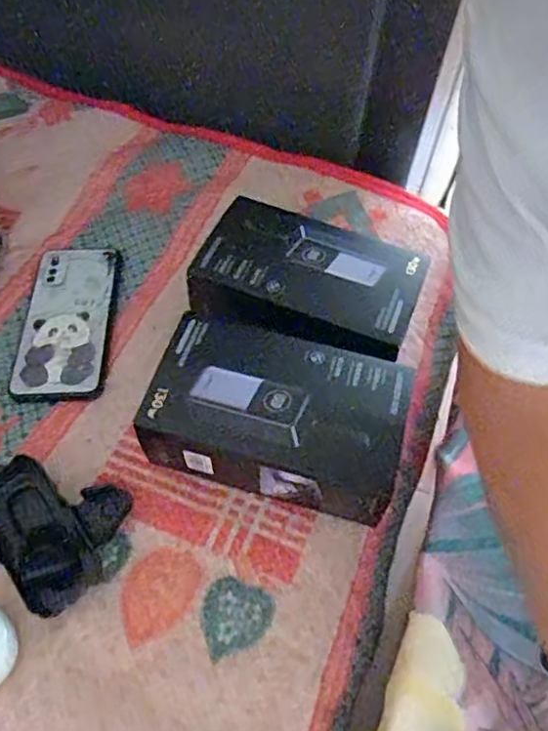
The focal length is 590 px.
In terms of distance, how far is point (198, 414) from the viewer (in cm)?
41.0

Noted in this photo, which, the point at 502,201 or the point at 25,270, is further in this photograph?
the point at 25,270

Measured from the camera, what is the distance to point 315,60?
588 mm

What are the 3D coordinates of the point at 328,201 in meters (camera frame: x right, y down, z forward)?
(0.058, -0.175, 0.611)

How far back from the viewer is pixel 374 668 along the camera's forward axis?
429 mm

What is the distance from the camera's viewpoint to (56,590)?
413 millimetres

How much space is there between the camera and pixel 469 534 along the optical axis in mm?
418

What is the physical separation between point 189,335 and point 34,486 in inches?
6.28

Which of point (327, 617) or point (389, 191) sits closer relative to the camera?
point (327, 617)

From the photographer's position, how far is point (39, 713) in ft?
1.247

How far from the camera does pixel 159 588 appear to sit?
0.422m

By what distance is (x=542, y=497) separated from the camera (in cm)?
25.5

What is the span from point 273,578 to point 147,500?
0.362 ft

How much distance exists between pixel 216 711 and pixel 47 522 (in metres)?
0.171

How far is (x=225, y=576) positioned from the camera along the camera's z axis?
42.7cm

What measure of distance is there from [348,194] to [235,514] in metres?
0.356

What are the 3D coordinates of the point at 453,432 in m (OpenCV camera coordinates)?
(0.143, 0.053, 0.472)

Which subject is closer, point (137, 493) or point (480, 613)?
point (480, 613)

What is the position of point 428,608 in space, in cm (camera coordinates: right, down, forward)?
(10.1, 15.7, 39.6)

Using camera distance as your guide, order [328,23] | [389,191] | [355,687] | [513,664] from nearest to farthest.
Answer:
1. [513,664]
2. [355,687]
3. [328,23]
4. [389,191]

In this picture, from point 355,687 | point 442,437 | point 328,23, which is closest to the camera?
point 355,687

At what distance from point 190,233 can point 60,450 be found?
249 millimetres

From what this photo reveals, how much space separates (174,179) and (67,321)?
20.5 centimetres
